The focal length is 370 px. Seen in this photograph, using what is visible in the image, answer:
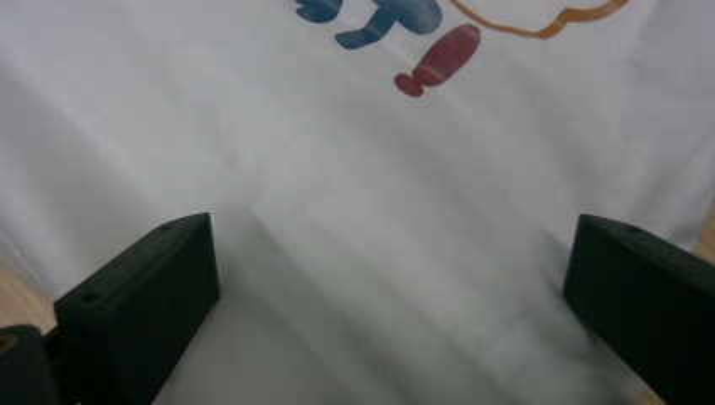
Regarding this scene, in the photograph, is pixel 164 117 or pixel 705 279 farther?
pixel 164 117

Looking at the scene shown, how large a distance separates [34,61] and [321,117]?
111mm

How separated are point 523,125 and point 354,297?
8.3cm

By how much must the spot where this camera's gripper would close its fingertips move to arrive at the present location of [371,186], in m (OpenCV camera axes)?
(-0.004, -0.012, 0.010)

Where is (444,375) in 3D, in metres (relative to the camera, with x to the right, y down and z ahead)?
(0.025, 0.050, 0.105)

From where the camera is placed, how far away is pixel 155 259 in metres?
0.07

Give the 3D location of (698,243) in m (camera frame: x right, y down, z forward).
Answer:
(0.104, 0.013, 0.110)

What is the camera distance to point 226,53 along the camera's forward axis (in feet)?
0.45

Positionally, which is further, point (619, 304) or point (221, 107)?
point (221, 107)

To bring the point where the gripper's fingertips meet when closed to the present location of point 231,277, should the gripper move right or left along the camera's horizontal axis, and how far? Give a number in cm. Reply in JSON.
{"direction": "left", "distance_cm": 4.4}

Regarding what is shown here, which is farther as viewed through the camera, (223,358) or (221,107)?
(221,107)

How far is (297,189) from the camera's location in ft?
0.40

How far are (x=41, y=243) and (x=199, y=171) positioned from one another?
0.05 m

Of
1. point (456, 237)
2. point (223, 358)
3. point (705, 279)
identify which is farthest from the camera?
point (456, 237)

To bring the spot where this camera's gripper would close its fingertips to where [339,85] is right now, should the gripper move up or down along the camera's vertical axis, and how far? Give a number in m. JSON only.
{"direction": "up", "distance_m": 0.049}

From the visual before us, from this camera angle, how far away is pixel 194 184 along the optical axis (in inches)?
4.84

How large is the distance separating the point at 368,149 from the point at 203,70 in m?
0.07

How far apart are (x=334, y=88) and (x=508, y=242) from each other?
0.261ft

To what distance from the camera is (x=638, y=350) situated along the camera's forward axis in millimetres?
73

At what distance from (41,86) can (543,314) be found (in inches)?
7.40

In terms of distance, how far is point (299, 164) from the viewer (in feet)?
0.40

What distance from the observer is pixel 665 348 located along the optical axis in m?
0.07

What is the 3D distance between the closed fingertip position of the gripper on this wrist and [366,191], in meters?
0.01

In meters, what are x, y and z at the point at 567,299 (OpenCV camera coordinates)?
(0.053, 0.025, 0.092)

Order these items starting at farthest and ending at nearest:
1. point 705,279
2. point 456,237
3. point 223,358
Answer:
point 456,237 > point 223,358 > point 705,279

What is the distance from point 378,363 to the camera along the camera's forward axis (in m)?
0.11

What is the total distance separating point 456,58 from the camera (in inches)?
5.25
